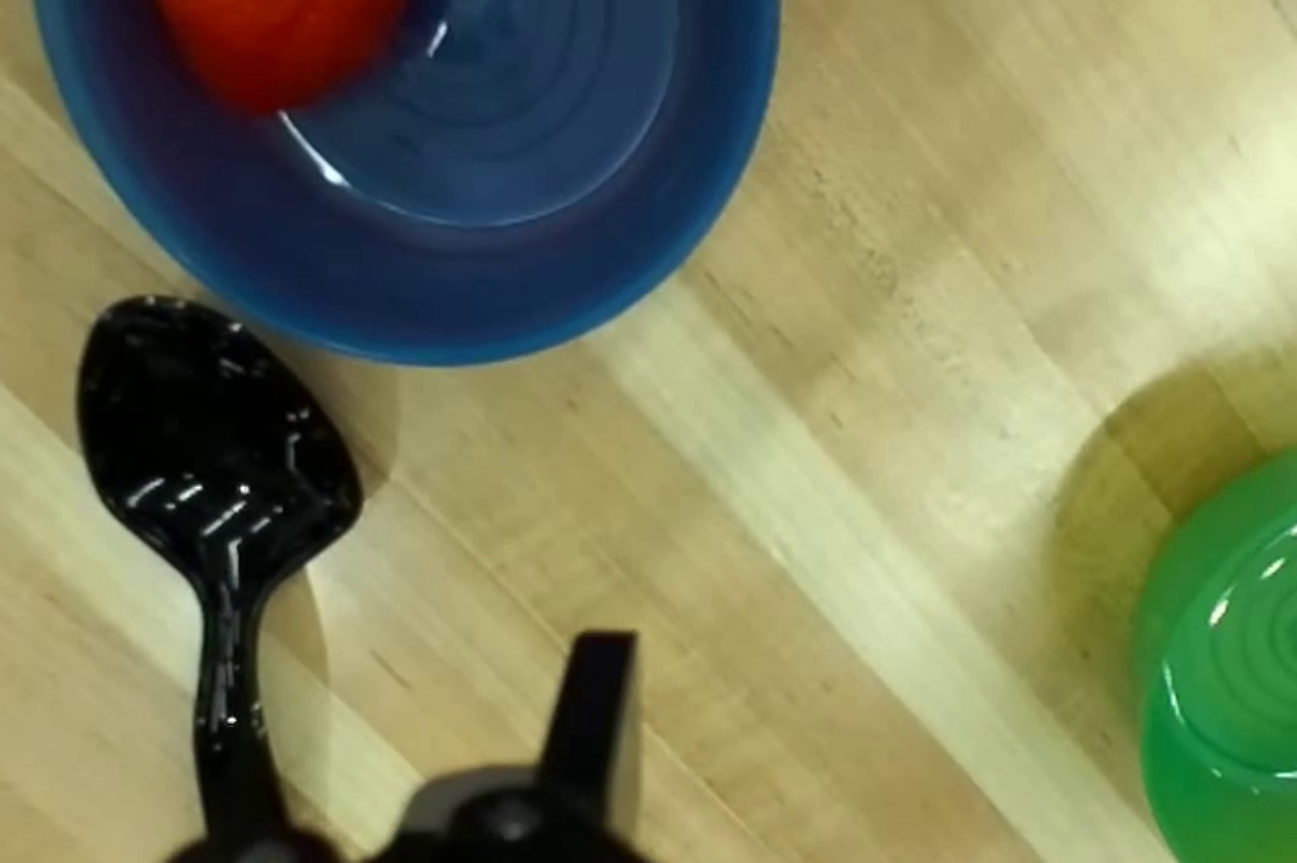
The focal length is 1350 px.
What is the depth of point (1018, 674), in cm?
33.4
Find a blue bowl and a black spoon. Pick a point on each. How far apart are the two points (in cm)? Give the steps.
Blue bowl: at (509, 278), depth ≈ 25.7 cm
Black spoon: at (226, 652), depth ≈ 30.3 cm
Gap across the image ≈ 10.5 cm
Depth gap = 30.3 - 25.7 = 4.6 cm
Total distance = √(gap across the image² + depth gap²) = √(10.5² + 4.6²) = 11.5 cm
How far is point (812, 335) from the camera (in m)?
0.30
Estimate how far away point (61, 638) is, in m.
0.33
